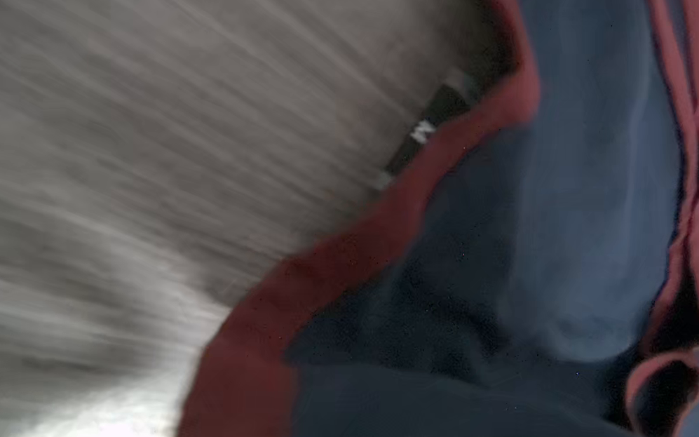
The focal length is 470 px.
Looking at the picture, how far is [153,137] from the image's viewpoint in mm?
102

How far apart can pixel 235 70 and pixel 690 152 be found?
7.54 inches

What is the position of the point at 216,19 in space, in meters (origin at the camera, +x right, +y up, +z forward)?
(-0.027, 0.039, 0.102)

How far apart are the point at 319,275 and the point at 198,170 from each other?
0.126ft

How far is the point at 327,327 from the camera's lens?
12.6 centimetres

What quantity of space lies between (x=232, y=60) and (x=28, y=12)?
0.035 meters

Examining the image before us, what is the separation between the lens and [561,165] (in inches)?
5.59

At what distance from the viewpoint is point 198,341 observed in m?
0.118

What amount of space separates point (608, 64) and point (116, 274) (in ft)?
0.484

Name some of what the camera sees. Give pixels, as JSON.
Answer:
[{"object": "maroon-edged straps", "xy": [435, 412]}]

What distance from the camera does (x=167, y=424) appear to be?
0.118 meters

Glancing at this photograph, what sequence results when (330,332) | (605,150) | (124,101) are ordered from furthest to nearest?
1. (605,150)
2. (330,332)
3. (124,101)

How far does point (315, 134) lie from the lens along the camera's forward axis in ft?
0.393

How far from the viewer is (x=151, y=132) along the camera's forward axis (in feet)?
0.332

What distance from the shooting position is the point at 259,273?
0.121 m

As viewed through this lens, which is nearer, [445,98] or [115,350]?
[115,350]

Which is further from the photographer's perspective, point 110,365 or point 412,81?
point 412,81

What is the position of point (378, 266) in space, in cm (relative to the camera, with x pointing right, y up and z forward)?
(0.9, -1.3, 12.8)
